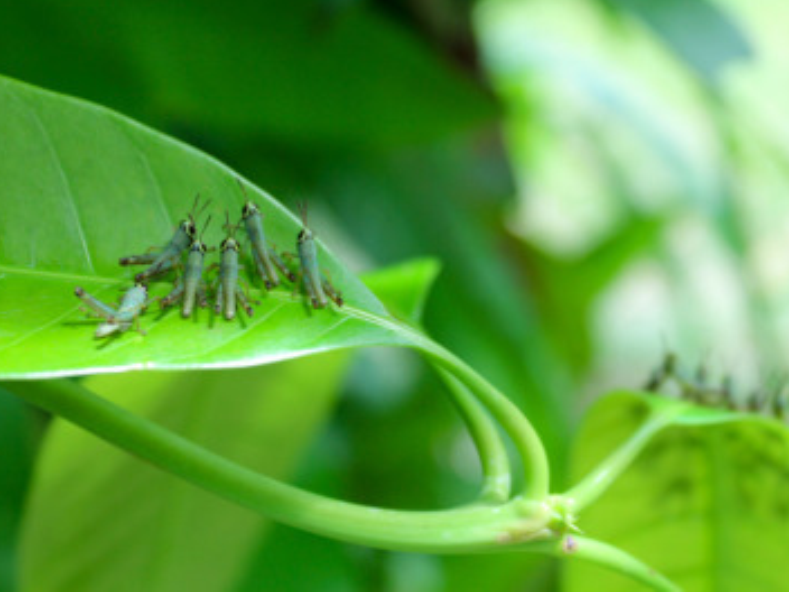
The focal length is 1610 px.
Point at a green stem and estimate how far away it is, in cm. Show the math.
Position in the image: (283, 496)
Endpoints: (1, 384), (530, 537)
Size in the image = sqrt((530 - 1)**2 + (537 - 384)**2) = 551 px
Actual size ~ 6.5 cm
Depth = focal length * actual size / size in the image = 1610 * 6.5 / 551 = 19.0 cm
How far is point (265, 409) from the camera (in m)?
0.261
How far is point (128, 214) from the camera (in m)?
0.198
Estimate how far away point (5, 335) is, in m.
0.180
